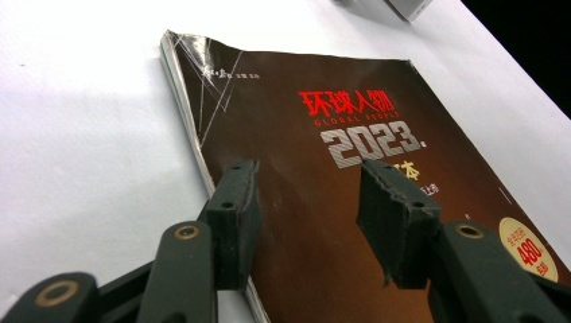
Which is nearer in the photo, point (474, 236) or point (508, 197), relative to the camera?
point (474, 236)

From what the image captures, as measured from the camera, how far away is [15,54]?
0.111 m

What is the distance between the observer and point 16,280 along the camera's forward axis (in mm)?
78

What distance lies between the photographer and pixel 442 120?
0.743ft

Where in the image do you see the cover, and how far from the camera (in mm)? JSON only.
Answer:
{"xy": [323, 222], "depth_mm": 126}

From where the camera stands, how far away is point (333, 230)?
0.126 m

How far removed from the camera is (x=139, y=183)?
0.347 ft

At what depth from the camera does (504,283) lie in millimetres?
50

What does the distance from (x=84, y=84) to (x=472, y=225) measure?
14.1 cm

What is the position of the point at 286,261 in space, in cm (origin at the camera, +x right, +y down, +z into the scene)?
(0.0, 3.7, 10.9)

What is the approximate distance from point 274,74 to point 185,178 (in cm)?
8.1

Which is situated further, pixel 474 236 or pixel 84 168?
pixel 84 168

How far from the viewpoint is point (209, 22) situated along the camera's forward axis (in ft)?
0.567

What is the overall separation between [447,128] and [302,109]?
0.435ft

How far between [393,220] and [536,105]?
447 mm

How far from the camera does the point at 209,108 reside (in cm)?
12.7

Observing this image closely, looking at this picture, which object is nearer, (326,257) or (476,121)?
(326,257)

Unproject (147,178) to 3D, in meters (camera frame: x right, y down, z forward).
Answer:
(-0.051, 0.006, 0.108)
